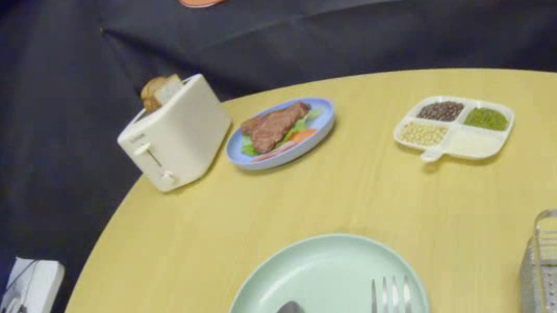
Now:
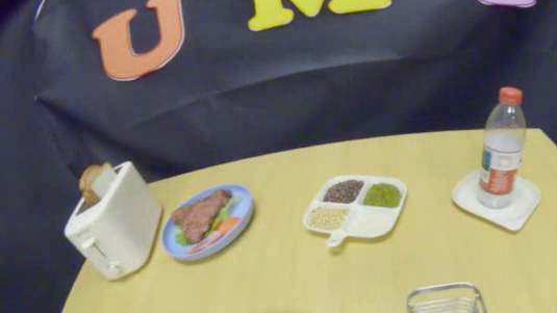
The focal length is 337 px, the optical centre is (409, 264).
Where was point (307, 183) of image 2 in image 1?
[398, 101]
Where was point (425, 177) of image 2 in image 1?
[533, 109]
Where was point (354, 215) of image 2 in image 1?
[453, 134]
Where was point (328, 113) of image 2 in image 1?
[425, 41]
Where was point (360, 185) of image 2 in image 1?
[460, 107]
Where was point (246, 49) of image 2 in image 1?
out of view
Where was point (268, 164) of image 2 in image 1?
[355, 85]
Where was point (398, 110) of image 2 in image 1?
[501, 46]
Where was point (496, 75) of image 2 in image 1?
out of view
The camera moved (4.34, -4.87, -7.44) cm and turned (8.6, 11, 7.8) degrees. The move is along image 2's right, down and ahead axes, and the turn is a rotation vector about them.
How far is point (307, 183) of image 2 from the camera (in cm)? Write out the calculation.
Same point in image 1: (398, 101)
Lens distortion: too large to triangulate
Estimated depth ~ 63.2 cm
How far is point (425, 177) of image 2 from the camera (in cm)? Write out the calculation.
Same point in image 1: (533, 109)
Lens distortion: too large to triangulate
Estimated depth ~ 60.9 cm
